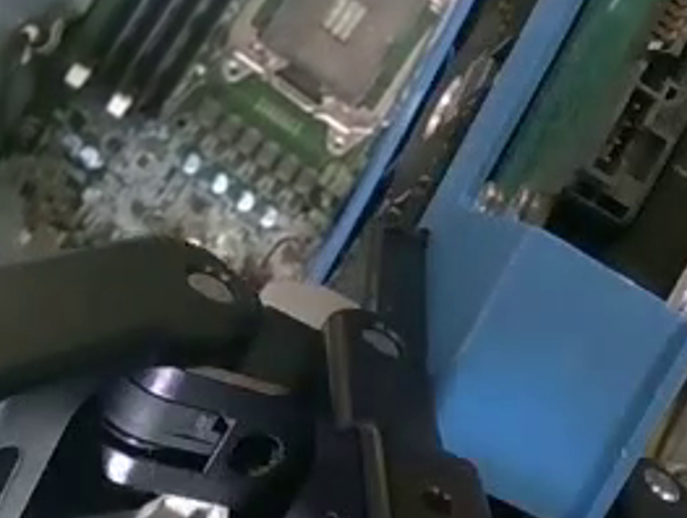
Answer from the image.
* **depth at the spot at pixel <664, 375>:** 0.124 m.
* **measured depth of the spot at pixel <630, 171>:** 0.140 m.
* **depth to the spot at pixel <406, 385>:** 0.115 m.
